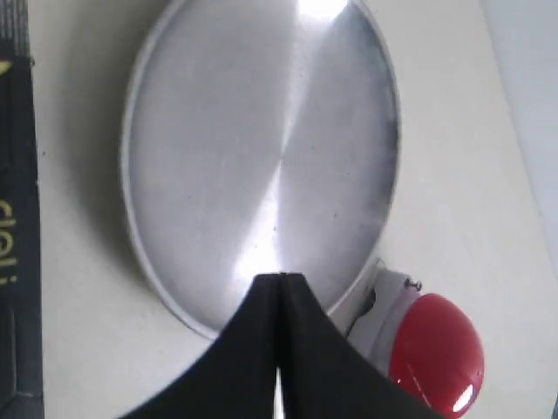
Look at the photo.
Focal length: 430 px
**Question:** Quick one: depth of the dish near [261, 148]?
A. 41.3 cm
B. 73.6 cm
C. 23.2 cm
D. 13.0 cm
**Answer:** C.

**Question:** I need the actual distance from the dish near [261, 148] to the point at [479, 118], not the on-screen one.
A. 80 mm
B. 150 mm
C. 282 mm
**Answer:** C.

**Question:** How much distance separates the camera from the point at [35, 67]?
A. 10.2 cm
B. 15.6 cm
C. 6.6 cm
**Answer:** B.

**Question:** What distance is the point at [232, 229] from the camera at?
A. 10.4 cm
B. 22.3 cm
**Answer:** B.

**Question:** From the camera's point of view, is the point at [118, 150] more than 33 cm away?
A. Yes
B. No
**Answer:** B.

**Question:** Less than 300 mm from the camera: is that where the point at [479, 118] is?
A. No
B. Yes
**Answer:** A.

